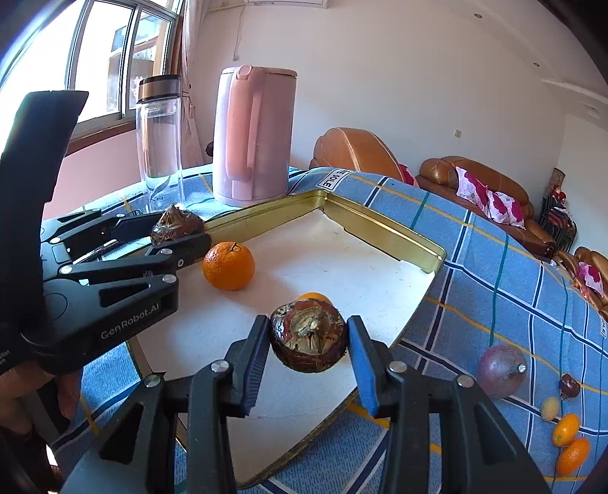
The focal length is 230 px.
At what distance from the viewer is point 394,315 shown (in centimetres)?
20.3

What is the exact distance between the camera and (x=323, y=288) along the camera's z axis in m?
0.224

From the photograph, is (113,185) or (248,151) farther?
(113,185)

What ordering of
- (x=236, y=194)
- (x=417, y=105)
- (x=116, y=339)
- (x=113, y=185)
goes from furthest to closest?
(x=417, y=105) → (x=113, y=185) → (x=236, y=194) → (x=116, y=339)

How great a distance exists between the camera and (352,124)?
200.1 cm

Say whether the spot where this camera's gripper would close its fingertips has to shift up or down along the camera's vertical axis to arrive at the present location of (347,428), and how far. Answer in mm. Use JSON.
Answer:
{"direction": "down", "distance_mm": 73}

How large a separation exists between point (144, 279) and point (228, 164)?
21.9cm

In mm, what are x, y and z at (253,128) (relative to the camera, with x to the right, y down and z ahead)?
(-72, -179, 271)

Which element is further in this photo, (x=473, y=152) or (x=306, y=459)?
(x=473, y=152)

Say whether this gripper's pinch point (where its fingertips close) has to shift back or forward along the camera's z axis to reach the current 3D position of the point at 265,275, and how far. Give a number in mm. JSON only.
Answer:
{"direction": "forward", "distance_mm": 97}

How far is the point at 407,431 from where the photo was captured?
0.147ft

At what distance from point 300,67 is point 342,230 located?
2.235 m

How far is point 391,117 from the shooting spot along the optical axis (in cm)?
193.0

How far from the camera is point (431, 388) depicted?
0.213 feet

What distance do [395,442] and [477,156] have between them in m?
3.177

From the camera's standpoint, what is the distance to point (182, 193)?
295 mm

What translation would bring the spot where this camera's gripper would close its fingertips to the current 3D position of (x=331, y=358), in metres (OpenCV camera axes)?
(0.010, 0.008, -0.029)

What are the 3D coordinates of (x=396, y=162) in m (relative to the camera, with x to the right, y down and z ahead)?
(0.484, -0.539, 1.115)

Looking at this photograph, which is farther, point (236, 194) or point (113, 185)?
point (113, 185)

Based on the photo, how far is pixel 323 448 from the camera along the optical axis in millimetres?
111

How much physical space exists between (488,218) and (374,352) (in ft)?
7.413

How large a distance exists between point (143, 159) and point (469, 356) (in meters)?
0.440

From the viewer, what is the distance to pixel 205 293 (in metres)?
0.195

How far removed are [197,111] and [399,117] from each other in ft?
6.613

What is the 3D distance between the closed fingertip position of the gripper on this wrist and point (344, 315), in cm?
7.8

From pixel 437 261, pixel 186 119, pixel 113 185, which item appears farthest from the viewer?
pixel 186 119

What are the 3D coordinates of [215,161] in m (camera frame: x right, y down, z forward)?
(-0.148, -0.164, 0.335)
